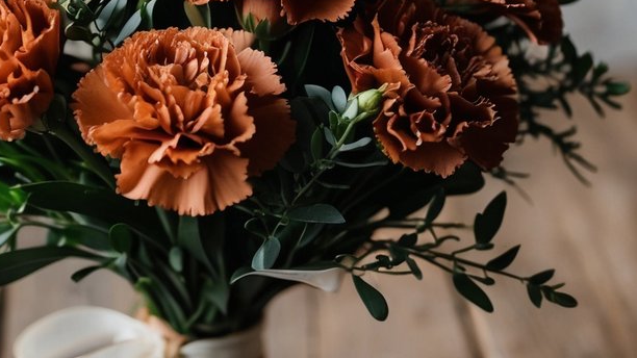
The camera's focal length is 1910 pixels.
How far is the eucalyptus sprig located at <449, 257> from me, looking through this camera?
Options: 60.1 cm | 15.2 cm | 38.0 cm | 24.0 cm
60.1 cm
Depth-wise, which is further back, the spot at <289, 55> or the spot at <433, 326>?
Options: the spot at <433, 326> | the spot at <289, 55>
the spot at <433, 326>
What's the camera's distance to the terracotta carnation located at <186, 118>?
Options: 30.4 cm | 55.3 cm
55.3 cm
Could you estimate how far the spot at <23, 91> is from the camera?
Options: 113.9 cm | 56.8 cm
56.8 cm
What's the depth of the spot at <151, 128> in this frame?
Options: 26.8 cm | 13.0 cm | 115.0 cm | 55.6 cm
55.6 cm
